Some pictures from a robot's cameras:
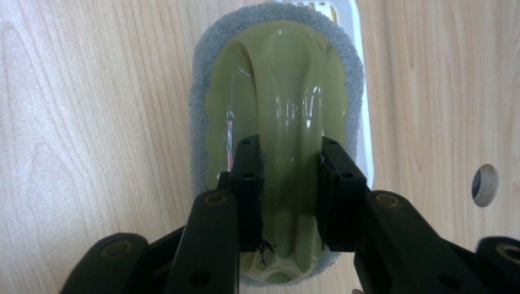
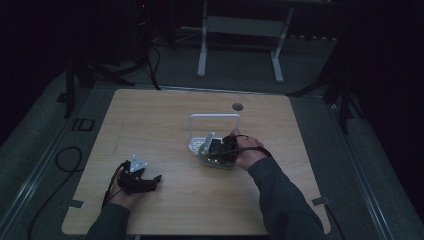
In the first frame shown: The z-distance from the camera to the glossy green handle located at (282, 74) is 3.5 inches.
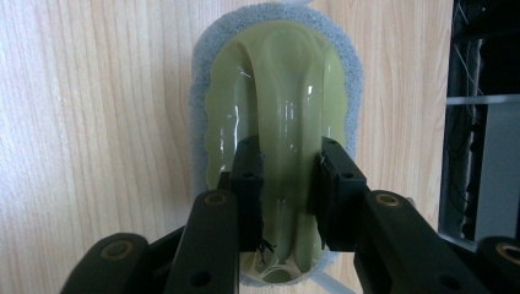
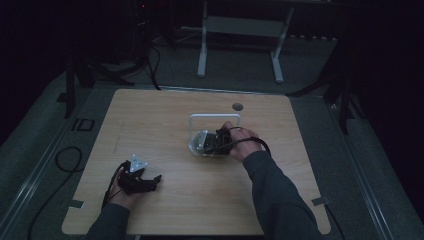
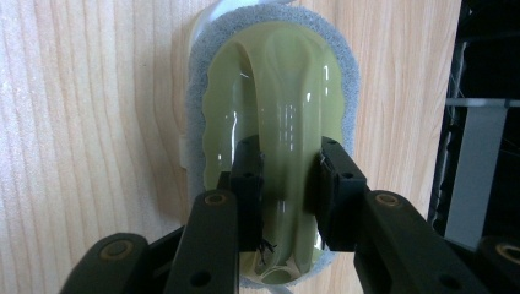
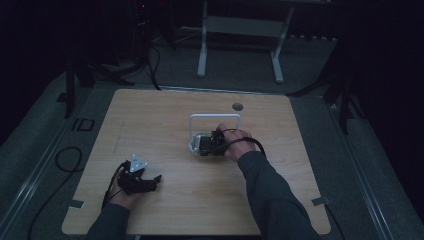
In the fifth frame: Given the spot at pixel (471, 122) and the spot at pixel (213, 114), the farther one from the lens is the spot at pixel (471, 122).
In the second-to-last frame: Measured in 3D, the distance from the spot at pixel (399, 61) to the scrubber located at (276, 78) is 9.0 inches.
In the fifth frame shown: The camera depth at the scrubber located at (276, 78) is 3.4 inches.
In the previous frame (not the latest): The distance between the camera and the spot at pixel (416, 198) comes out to 13.6 inches.
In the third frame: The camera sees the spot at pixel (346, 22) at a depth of 9.6 inches.
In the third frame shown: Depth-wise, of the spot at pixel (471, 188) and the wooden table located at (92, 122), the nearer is the wooden table located at (92, 122).
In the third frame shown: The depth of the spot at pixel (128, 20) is 6.1 inches.
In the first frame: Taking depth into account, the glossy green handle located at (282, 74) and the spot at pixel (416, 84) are 8.4 inches apart.
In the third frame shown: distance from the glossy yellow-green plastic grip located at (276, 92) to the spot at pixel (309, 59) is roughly 0.6 inches
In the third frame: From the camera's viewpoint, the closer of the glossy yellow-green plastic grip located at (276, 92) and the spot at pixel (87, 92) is the glossy yellow-green plastic grip located at (276, 92).
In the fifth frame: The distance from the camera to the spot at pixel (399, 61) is 10.3 inches.
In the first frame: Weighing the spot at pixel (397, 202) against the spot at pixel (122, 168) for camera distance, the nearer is the spot at pixel (397, 202).
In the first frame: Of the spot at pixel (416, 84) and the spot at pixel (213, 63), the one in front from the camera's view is the spot at pixel (213, 63).
